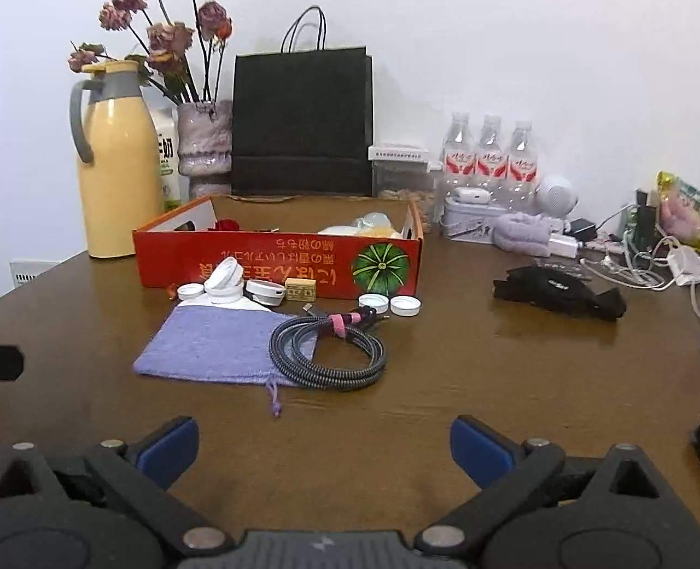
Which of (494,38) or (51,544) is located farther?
(494,38)

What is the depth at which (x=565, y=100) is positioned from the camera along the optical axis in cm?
65.7

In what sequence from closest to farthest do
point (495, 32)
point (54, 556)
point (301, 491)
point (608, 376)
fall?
point (54, 556)
point (301, 491)
point (608, 376)
point (495, 32)

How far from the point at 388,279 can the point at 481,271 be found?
182 millimetres

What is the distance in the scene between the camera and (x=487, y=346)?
348mm

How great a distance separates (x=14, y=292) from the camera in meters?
0.435

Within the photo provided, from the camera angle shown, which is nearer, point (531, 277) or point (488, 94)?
point (531, 277)

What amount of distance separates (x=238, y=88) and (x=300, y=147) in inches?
6.57

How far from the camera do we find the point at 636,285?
1.710 ft

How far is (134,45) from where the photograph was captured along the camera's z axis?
0.744 metres

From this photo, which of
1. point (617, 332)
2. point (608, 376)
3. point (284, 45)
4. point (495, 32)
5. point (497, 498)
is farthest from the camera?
point (284, 45)

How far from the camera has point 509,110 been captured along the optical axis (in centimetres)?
68.9

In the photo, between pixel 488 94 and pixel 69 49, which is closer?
pixel 488 94

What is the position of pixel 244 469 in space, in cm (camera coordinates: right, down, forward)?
(-5.9, 10.5, 21.0)

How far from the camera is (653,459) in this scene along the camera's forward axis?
20.7cm

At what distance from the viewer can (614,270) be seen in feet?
1.851

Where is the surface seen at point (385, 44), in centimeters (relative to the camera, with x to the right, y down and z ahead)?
(7.3, -46.2, 68.5)

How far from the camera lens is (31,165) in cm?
90.2

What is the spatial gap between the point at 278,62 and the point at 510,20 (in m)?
0.447

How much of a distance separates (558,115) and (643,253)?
307 mm

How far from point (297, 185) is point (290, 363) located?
19.10 inches

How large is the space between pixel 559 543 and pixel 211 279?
1.301 feet

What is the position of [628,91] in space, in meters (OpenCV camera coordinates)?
(0.563, -0.402, 0.615)
